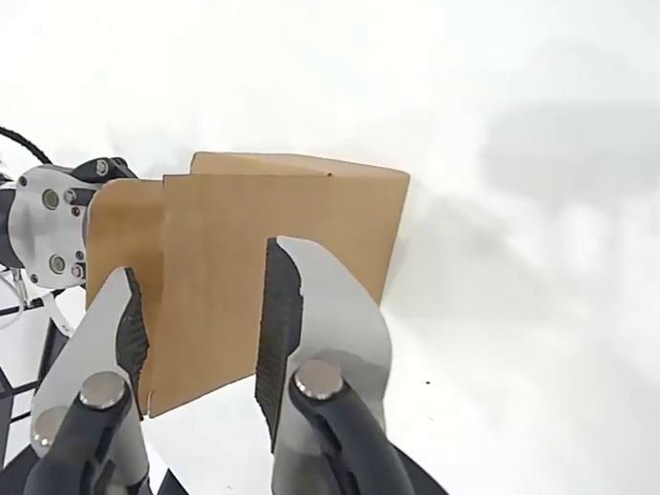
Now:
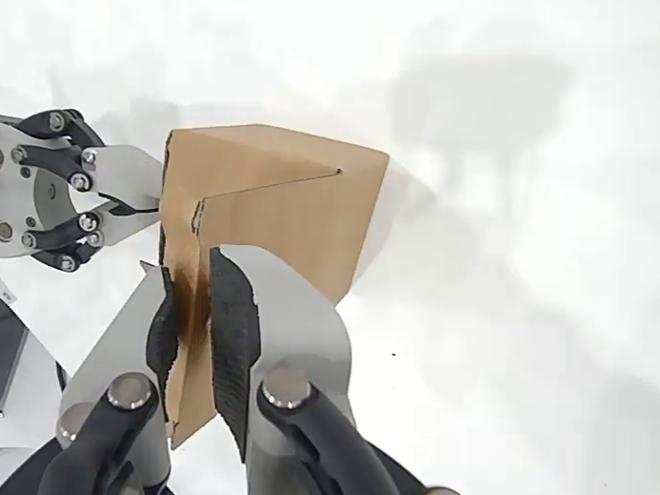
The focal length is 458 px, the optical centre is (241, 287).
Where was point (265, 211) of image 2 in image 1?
[245, 216]
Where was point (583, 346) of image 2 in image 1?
[620, 363]
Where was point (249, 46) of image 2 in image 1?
[271, 92]
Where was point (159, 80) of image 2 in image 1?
[198, 130]
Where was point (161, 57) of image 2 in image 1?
[199, 110]
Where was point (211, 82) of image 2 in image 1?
[241, 127]
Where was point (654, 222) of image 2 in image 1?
out of view
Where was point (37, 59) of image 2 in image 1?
[100, 122]
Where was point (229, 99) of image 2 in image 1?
[256, 141]
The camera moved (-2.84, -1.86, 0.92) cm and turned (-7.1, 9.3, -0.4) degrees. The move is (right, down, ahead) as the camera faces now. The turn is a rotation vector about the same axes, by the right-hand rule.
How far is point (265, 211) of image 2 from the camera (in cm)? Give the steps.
Same point in image 1: (245, 216)
Lens distortion: small
Without the rotation = (245, 216) rotated by (7.1, -9.3, 0.4) degrees = (170, 155)
Disparity in x = 170 − 265 = -95 px
Pixels from centre = 170 − 241 = -71 px
Depth = (focal length × move right − pixels from centre × move ahead) ÷ disparity = (458 × (-2.84) − (-71) × 0.92) ÷ (-95) = (-1300.72 − (-65.32)) ÷ (-95) = -1235.4 ÷ (-95) = 13.0 cm
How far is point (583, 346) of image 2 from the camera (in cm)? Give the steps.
Same point in image 1: (620, 363)
Lens distortion: too large to triangulate
Estimated depth ≈ 20.3 cm
